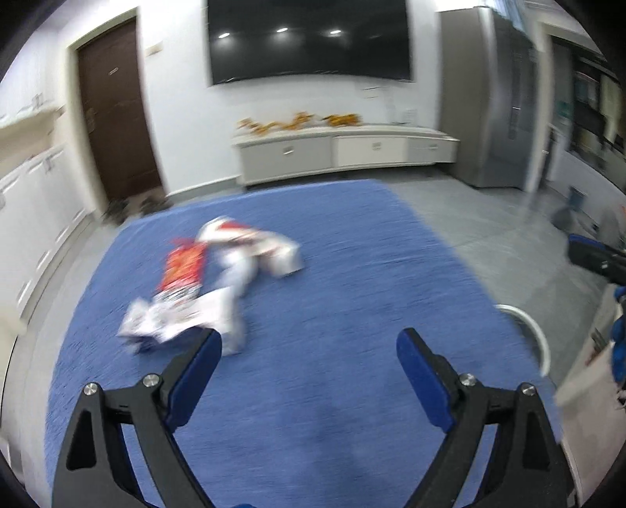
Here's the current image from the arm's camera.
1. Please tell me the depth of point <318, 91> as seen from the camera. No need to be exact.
approx. 140 centimetres
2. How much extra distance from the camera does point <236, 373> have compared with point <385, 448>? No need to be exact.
approx. 6 centimetres
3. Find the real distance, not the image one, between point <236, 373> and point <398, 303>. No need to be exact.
approx. 18 centimetres
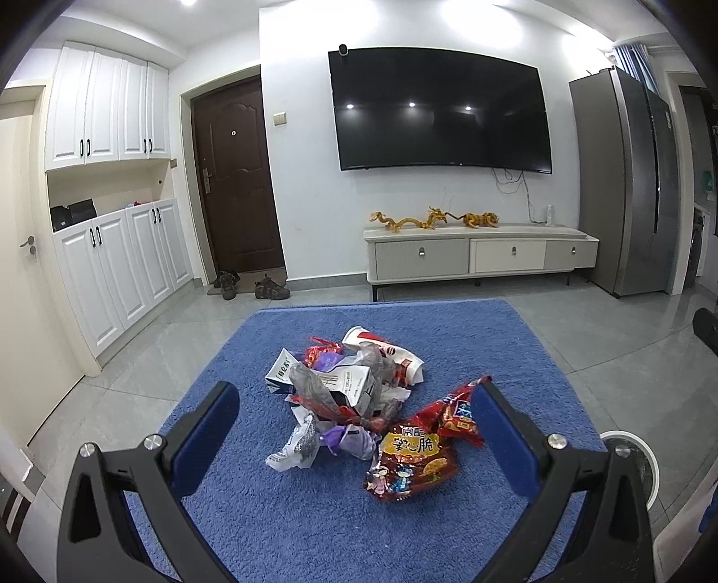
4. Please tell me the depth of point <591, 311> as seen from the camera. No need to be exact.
approx. 126 centimetres
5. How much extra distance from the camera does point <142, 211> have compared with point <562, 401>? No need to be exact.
approx. 137 centimetres
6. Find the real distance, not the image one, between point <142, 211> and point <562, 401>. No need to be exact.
approx. 260 centimetres
